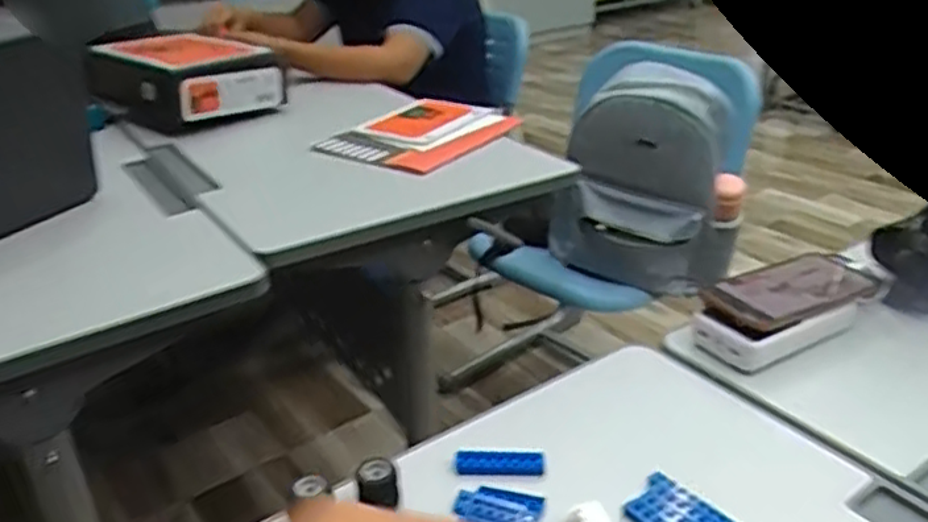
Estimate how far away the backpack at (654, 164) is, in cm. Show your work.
Edges: (651, 61), (652, 294)
Actual size ~ 39.0 cm
Size in the image = sqrt((652 - 651)**2 + (294 - 61)**2) = 233 px
Focal length ~ 780 px
Distance = focal length * actual size / size in the image = 780 * 39.0 / 233 = 130.6 cm
